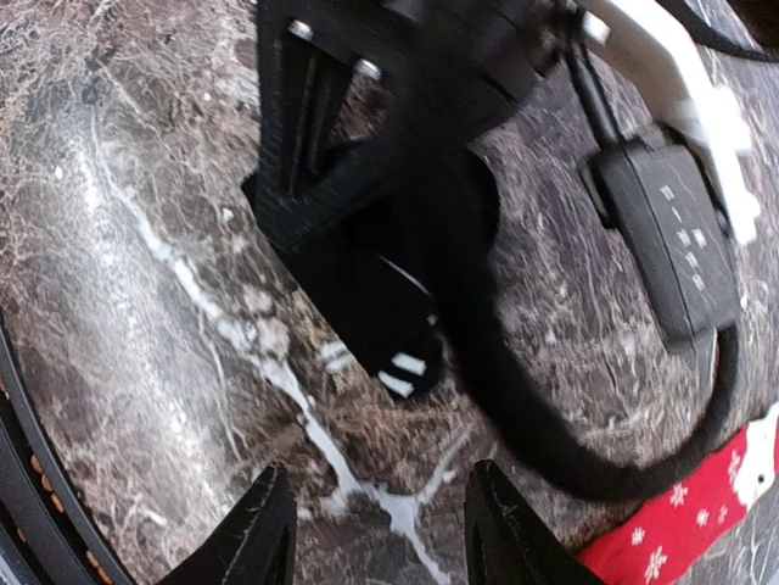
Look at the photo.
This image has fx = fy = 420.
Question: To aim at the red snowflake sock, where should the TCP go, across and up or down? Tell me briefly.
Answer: Go 6.3 inches right and 4.9 inches down.

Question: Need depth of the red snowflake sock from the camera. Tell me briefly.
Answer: Close to 6.9 inches.

